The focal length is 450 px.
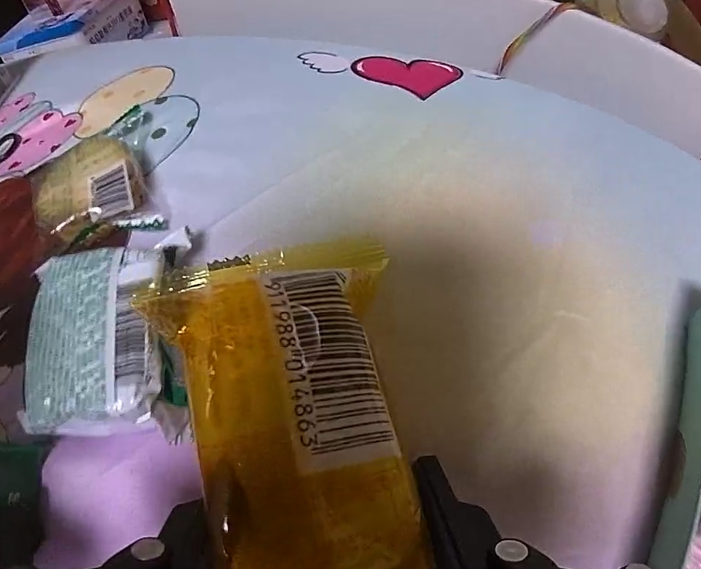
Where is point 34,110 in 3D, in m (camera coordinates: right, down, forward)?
(-0.208, -0.128, 0.231)

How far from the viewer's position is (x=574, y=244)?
0.16m

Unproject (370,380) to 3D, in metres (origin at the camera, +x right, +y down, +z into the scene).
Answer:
(0.004, 0.021, 0.094)

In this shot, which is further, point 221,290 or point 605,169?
point 605,169

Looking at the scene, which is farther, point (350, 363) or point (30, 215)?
point (30, 215)

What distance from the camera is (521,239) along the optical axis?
0.16 meters

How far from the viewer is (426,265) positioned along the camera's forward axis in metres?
0.16

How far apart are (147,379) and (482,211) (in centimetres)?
13.4

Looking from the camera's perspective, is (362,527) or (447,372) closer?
(362,527)

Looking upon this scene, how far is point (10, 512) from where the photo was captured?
9.7cm

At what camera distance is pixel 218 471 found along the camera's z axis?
3.28 inches

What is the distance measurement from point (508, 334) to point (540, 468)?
1.78 inches

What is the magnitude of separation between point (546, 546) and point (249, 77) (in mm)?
247

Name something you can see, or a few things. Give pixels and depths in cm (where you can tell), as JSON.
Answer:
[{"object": "pale green packet", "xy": [91, 337], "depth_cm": 11.9}, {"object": "yellow see-through packet", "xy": [302, 439]}]

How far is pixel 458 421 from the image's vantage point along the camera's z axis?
0.424 feet

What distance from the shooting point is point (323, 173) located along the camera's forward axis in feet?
0.59

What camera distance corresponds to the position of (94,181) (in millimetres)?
163

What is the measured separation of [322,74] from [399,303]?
13.9cm
